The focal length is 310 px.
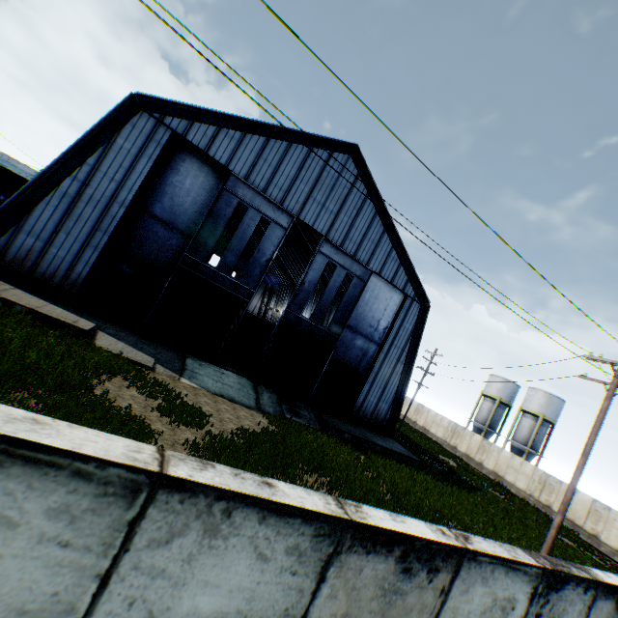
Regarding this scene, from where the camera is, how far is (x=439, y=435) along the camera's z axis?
42.7 meters

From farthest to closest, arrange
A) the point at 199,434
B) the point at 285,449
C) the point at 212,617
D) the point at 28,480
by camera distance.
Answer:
the point at 285,449
the point at 199,434
the point at 212,617
the point at 28,480

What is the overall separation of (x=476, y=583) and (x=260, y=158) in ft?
66.0

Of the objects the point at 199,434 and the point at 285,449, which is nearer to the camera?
the point at 199,434

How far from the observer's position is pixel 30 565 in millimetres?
1288

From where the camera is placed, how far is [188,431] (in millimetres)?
10602

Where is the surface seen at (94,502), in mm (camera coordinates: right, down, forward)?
(-942, 849, 1354)

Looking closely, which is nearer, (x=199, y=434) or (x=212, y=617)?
(x=212, y=617)

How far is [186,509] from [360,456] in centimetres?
1679

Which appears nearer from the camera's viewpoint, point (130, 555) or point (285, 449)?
point (130, 555)

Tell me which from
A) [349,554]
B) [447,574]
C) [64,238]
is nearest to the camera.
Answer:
[349,554]

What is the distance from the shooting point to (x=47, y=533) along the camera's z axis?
1.30m

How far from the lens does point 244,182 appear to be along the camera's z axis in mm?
18266

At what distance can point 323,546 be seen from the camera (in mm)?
1869

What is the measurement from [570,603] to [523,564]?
1152 mm

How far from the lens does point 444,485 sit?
779 inches

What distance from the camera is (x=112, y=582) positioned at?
4.66 ft

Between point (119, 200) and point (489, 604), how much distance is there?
19.4m

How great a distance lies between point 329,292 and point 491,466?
3114cm

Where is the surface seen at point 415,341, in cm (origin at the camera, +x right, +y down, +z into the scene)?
(861, 261, 2494)

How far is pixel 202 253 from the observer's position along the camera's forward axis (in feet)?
58.4

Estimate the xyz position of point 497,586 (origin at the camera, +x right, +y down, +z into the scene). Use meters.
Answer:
(1.61, 2.37, 2.63)

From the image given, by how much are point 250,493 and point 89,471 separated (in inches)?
30.0
